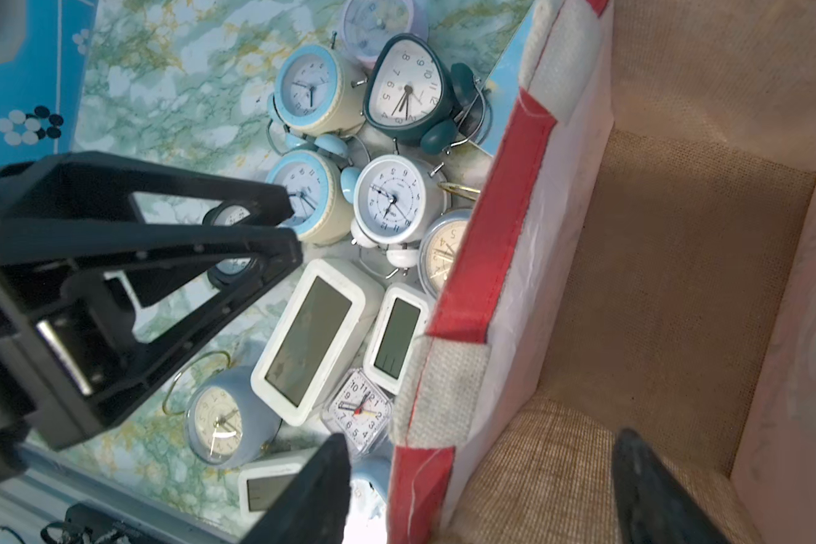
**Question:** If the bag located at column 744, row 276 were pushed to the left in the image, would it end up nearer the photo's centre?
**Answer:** yes

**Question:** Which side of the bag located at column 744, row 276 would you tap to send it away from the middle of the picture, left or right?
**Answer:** left

